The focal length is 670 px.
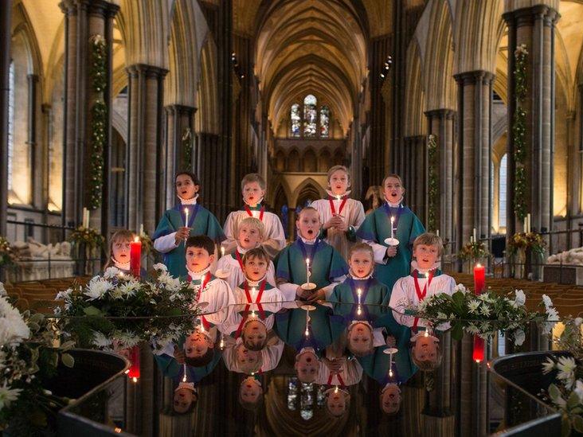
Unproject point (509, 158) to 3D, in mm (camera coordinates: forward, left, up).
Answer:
(13413, -4413, 1210)

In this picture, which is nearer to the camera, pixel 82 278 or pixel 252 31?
pixel 82 278

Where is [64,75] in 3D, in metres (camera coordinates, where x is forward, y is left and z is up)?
(13.09, 4.33, 2.74)

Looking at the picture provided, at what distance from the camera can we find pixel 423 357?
247cm

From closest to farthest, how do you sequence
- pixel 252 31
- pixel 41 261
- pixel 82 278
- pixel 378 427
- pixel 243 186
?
pixel 378 427, pixel 243 186, pixel 82 278, pixel 41 261, pixel 252 31

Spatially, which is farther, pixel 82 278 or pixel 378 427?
pixel 82 278

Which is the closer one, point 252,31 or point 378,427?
point 378,427

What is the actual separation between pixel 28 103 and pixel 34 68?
1312 millimetres

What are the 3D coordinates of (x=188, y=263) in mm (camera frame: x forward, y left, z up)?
(4733, 718, -311)

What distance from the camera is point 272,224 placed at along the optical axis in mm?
6881

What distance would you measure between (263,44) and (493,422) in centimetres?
4250

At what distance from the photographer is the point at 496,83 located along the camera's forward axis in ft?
104

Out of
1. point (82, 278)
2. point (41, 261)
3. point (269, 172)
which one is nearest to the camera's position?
point (82, 278)

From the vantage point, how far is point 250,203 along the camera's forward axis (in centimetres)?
657

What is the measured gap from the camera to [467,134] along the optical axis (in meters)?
17.3

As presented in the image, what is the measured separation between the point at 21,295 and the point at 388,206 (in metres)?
3.56

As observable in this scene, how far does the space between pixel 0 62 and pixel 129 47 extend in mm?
7178

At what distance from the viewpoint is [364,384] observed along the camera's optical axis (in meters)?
1.95

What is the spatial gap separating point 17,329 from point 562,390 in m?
1.35

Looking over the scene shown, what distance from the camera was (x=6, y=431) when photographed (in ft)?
4.82

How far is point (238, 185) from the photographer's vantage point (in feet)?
105

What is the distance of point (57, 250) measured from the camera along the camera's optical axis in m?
13.3

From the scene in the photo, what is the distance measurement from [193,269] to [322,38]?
4664cm
